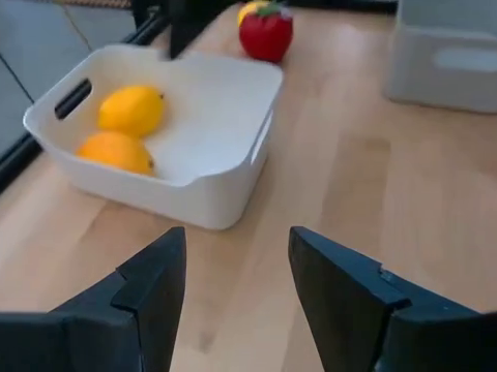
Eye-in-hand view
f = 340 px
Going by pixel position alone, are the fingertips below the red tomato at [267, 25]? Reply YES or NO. YES
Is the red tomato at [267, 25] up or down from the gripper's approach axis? up
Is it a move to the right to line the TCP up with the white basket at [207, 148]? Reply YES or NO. NO
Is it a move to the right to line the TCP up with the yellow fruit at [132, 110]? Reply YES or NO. NO
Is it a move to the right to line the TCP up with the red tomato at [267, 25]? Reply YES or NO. YES
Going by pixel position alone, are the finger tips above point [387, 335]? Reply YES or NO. YES
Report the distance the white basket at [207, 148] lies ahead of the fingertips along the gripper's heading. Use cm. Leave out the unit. 24.2
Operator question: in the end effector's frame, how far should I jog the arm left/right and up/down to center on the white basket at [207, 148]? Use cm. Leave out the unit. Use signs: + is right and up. -1.0, -2.3
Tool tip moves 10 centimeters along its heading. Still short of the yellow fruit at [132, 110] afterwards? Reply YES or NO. YES
